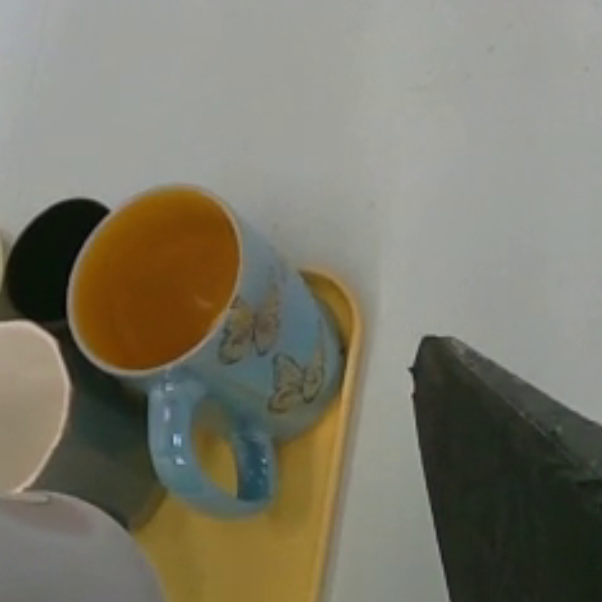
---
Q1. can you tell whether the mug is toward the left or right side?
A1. left

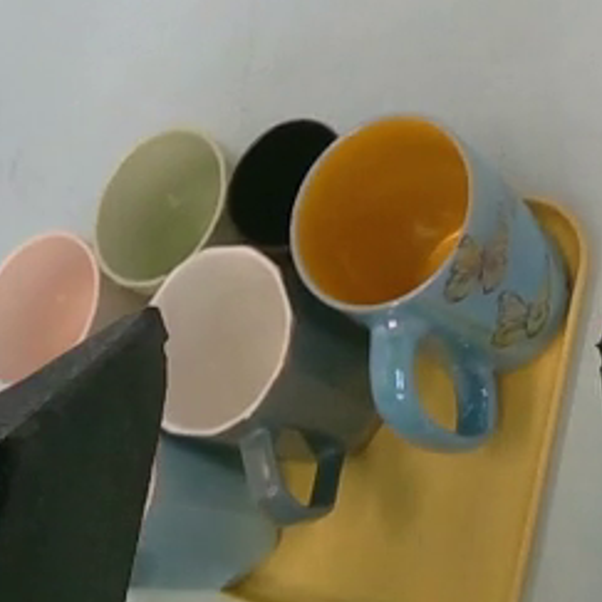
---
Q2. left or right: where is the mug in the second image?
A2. right

